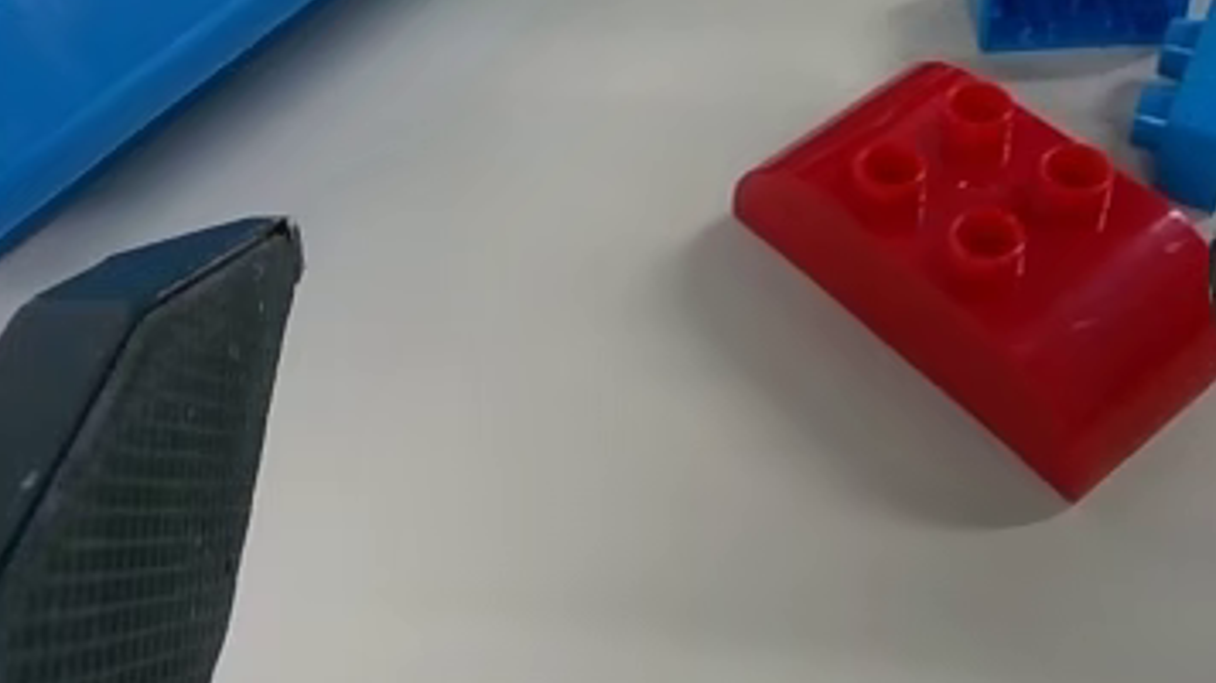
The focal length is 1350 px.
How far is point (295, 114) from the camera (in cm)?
21.7
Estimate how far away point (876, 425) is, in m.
0.17
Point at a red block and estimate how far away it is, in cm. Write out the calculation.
Position in the image: (985, 237)
Opposite edges: (840, 114), (1184, 406)
Span in pixels = sqrt((1184 - 840)^2 + (406 - 114)^2) = 451 px
Physical span ≈ 5.7 cm
Distance from the camera = focal length * physical span / span in pixels = 1350 * 5.7 / 451 = 17.1 cm
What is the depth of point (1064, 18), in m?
0.21
